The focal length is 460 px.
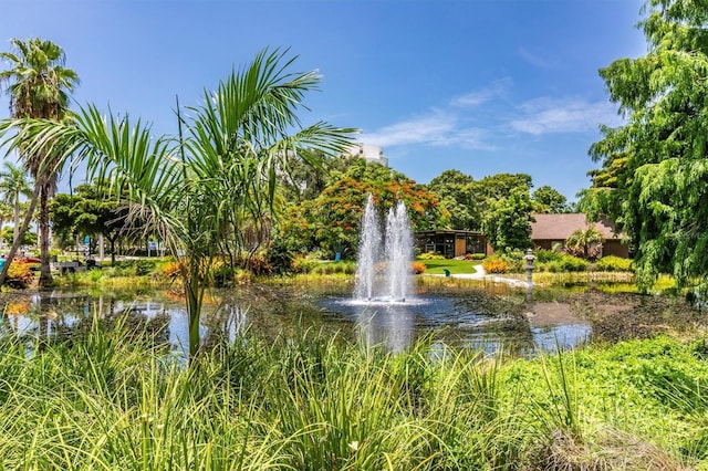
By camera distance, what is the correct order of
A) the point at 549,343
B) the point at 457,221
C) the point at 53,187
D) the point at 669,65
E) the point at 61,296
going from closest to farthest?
1. the point at 669,65
2. the point at 549,343
3. the point at 61,296
4. the point at 53,187
5. the point at 457,221

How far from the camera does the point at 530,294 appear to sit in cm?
1692

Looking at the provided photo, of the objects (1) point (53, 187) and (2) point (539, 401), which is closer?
(2) point (539, 401)

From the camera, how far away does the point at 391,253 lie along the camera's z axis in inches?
987

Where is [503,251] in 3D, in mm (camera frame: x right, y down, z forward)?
(9975, 1067, 30766)

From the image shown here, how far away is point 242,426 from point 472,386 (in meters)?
1.57

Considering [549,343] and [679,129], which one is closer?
[679,129]

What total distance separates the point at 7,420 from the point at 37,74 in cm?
1752

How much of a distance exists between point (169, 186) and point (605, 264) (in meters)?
26.8

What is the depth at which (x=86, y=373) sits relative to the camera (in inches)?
123

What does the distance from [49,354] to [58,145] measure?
1641 millimetres

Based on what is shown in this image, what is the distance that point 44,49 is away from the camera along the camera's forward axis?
16.7m

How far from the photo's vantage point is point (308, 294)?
17.1 metres

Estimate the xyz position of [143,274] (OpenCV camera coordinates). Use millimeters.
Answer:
(-10177, 1897, 22328)

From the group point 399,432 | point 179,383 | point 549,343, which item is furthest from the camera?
point 549,343

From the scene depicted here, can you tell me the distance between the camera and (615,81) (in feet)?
25.2

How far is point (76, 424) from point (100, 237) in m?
37.3

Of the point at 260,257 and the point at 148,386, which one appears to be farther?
the point at 260,257

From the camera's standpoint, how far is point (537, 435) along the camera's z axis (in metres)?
2.68

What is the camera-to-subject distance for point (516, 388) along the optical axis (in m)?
3.40

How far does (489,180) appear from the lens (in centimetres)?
5184

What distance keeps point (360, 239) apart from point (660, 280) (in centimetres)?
1533

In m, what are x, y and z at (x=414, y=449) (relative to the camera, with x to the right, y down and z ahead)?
(0.27, 0.97, 2.10)
